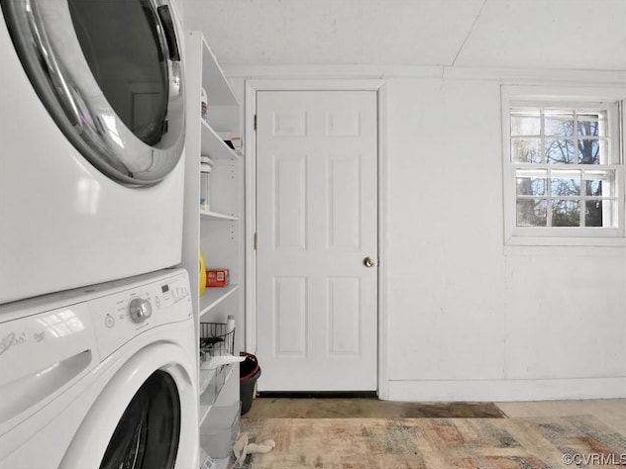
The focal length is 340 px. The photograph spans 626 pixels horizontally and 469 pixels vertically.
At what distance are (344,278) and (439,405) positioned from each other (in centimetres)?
100

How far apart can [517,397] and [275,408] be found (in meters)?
1.58

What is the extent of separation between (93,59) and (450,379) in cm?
245

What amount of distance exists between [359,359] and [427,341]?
47cm

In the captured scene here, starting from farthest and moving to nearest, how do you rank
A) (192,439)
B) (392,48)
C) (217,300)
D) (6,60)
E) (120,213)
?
(392,48) > (217,300) > (192,439) > (120,213) > (6,60)

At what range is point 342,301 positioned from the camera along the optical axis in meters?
2.28

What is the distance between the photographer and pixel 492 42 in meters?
2.01

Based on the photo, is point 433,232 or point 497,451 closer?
point 497,451

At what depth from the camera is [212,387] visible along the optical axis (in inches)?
56.7

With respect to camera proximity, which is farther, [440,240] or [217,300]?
[440,240]

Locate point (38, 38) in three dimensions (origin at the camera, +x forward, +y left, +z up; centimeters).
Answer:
(50, 40, 29)

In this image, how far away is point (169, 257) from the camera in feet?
3.17

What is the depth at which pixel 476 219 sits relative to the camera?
2.29 m

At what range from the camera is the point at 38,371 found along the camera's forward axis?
1.49 ft

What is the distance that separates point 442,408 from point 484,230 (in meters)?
1.18

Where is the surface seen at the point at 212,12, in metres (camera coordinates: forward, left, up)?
(1.77, 0.52, 1.15)

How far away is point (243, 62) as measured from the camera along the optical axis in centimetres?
223

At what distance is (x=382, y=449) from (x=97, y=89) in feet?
6.06

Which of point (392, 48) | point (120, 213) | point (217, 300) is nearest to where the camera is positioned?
point (120, 213)

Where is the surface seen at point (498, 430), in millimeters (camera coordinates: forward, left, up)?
(1850, -1006, -1066)

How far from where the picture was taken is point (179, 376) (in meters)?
0.85

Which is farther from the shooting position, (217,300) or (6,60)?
(217,300)

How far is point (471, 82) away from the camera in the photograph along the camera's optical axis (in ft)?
7.50
